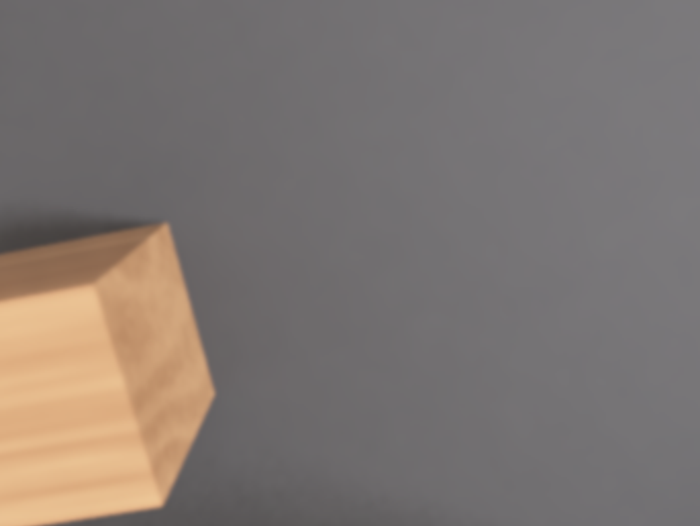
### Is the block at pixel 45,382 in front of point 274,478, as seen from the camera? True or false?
True

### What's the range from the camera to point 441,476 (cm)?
10.4cm

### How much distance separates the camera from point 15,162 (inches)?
3.7in

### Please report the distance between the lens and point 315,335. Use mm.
99mm

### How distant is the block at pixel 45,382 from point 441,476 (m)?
0.058m

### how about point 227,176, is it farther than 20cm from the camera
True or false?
False

